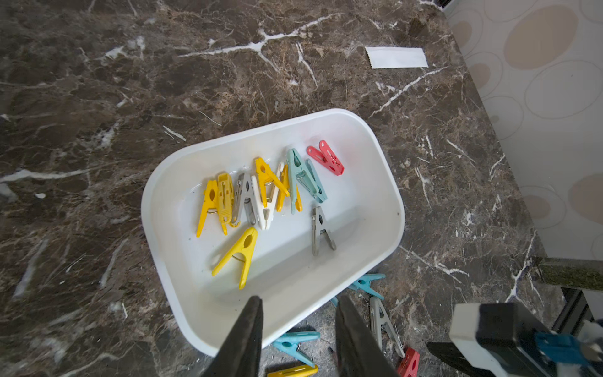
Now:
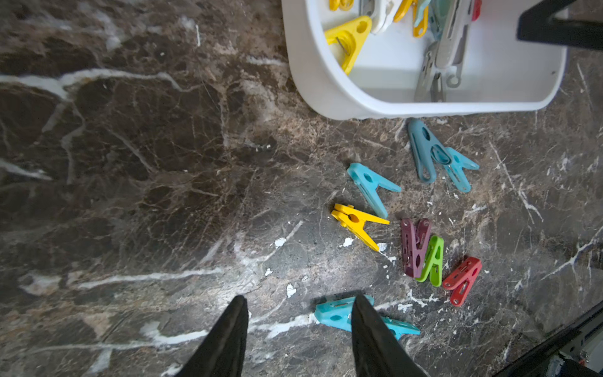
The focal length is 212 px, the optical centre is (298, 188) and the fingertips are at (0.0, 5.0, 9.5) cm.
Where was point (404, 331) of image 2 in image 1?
out of view
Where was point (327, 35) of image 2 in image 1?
[221, 264]
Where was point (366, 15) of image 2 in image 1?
[251, 226]
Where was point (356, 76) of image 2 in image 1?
[258, 266]
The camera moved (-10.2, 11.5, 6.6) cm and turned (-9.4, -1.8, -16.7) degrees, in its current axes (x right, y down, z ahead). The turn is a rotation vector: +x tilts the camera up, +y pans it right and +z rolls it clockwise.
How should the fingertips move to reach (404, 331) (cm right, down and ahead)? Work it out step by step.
Match in image 1: out of view, so can't triangulate
Depth by eye ~ 20.4 cm
Right of the camera ~ 10.3 cm
Down from the camera ~ 12.9 cm
Offset = (right, down, depth) - fingertips = (10.3, 12.9, 20.4) - (0.0, 5.0, 9.5) = (10.3, 7.9, 10.9) cm
If I closed now, would that point be between the fingertips? no
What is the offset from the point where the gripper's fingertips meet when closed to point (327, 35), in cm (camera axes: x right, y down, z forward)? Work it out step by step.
Match in image 1: (221, 264)
Lens distortion: small, but non-square pixels can throw off triangulation
Depth by eye ~ 15.4 cm
Right of the camera ~ 2.1 cm
Down from the camera ~ -10.5 cm
Offset = (right, down, depth) - fingertips = (2.1, -10.5, 15.4) - (0.0, 5.0, 9.5) = (2.1, -15.5, 5.9) cm
If I closed now, would that point be between the fingertips? no
